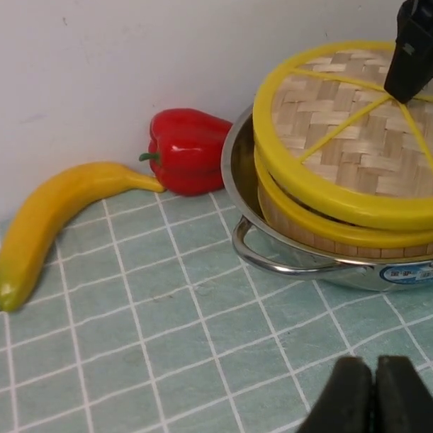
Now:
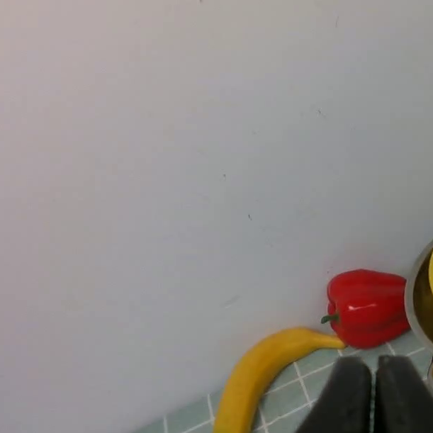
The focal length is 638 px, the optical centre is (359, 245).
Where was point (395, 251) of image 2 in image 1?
[228, 96]
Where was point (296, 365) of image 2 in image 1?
[105, 203]
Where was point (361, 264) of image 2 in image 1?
[191, 103]
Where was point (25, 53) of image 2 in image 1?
out of view
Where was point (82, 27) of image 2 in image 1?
out of view
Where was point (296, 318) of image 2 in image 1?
[110, 152]
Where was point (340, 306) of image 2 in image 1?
[162, 145]
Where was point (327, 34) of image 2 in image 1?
out of view
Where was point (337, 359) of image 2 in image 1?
[152, 202]
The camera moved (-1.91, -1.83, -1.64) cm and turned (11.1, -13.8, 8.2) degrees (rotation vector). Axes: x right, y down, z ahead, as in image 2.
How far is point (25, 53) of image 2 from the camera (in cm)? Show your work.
Match in image 1: out of view, so can't triangulate
Depth ≈ 45.9 cm
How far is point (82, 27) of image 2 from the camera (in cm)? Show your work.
Match in image 1: out of view, so can't triangulate
Depth ≈ 46.4 cm
